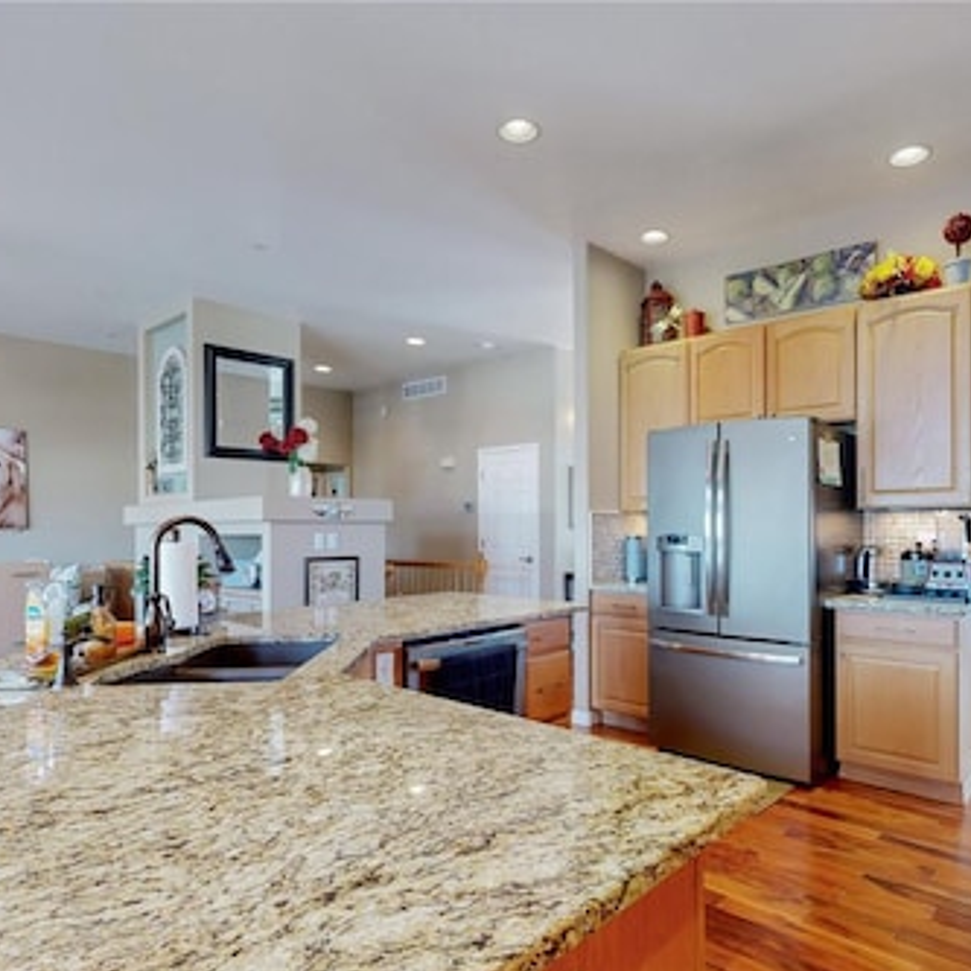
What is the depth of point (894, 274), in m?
3.328
